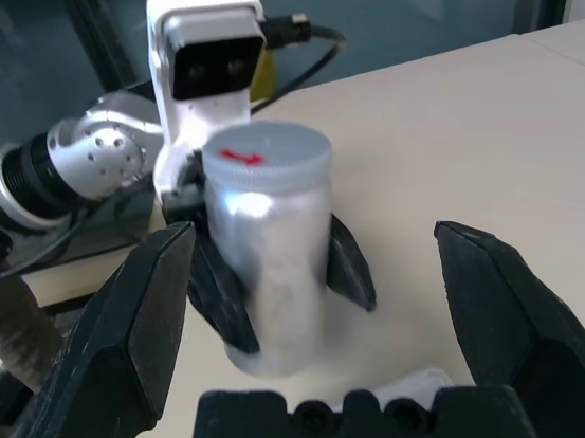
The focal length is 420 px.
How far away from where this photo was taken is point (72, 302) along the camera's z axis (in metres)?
1.472

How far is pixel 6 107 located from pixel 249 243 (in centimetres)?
124.4

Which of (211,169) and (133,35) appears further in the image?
(133,35)

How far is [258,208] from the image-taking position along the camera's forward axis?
0.158 m

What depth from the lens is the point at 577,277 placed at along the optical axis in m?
0.317

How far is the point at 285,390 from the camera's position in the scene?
28.7cm

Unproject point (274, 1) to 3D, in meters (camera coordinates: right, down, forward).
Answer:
(-0.051, -0.596, 1.124)

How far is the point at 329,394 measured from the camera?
0.921 feet

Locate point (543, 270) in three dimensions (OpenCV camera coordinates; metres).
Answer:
(0.195, 0.040, 0.328)

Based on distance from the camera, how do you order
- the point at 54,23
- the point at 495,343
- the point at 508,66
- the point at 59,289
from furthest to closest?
1. the point at 59,289
2. the point at 54,23
3. the point at 508,66
4. the point at 495,343

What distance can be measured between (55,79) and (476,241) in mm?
1261

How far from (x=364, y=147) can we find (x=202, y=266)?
1.270 ft

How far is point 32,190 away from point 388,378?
273 mm

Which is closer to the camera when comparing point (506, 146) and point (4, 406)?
point (506, 146)

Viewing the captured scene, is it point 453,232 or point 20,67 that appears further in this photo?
point 20,67

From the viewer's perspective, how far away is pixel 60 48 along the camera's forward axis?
104.8 centimetres

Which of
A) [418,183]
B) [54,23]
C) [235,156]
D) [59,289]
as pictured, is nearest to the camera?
[235,156]

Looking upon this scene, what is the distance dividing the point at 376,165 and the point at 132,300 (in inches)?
17.09

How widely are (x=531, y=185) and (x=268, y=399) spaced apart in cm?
42.5

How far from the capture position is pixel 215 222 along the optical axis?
17.5cm

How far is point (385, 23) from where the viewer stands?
49.74 inches

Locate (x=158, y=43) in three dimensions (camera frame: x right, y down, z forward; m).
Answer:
(-0.062, -0.081, 0.188)

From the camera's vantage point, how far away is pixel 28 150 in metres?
0.274
